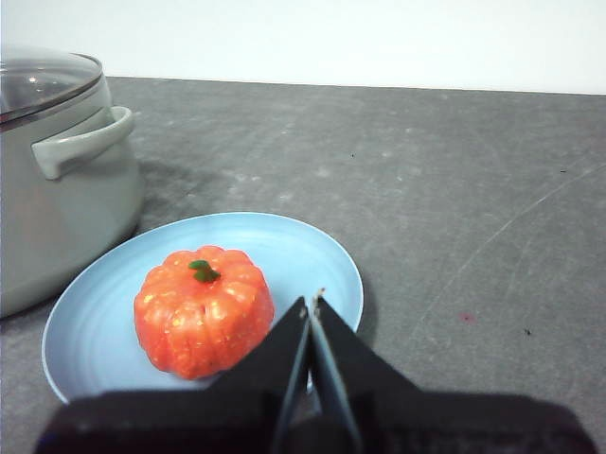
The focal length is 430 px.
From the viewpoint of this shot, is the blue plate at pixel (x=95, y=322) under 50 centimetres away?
yep
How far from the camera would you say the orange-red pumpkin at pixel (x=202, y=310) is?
22.6 centimetres
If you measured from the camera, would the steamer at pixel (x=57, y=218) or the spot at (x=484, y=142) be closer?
the steamer at pixel (x=57, y=218)
